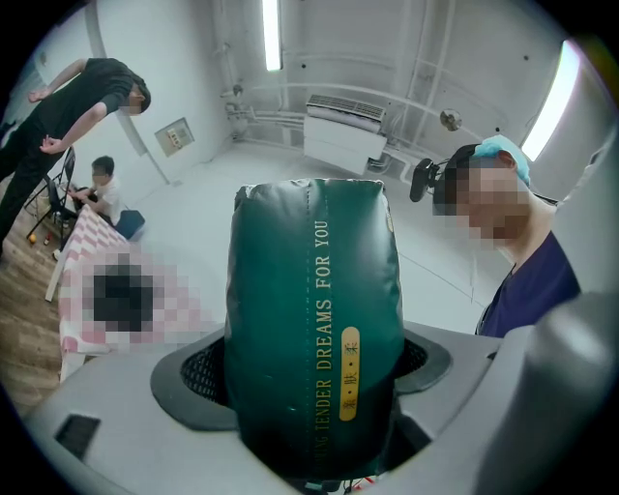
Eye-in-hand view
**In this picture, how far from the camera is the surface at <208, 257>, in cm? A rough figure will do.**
The surface at <208, 257> sits about 122 centimeters away.

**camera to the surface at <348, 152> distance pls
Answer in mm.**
The depth is 1463 millimeters.

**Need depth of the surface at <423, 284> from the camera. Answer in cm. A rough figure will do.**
About 105 centimeters.

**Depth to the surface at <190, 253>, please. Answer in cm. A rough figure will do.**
Its depth is about 124 centimeters.

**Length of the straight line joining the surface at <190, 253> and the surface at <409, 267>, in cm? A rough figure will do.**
Roughly 209 centimeters.

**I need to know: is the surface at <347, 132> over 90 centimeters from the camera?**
yep

